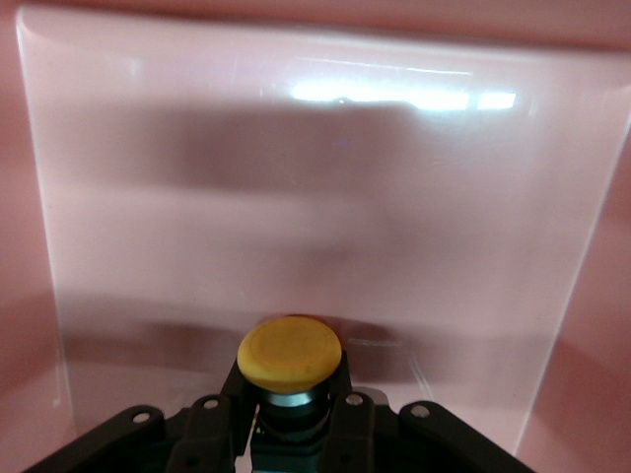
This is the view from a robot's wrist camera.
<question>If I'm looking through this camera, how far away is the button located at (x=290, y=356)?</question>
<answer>5.5 inches</answer>
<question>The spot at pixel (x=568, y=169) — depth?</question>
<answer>5.3 inches</answer>
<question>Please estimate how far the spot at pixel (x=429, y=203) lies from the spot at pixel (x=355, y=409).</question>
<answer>3.0 inches</answer>
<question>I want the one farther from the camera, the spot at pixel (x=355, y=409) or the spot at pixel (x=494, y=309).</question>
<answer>the spot at pixel (x=494, y=309)</answer>
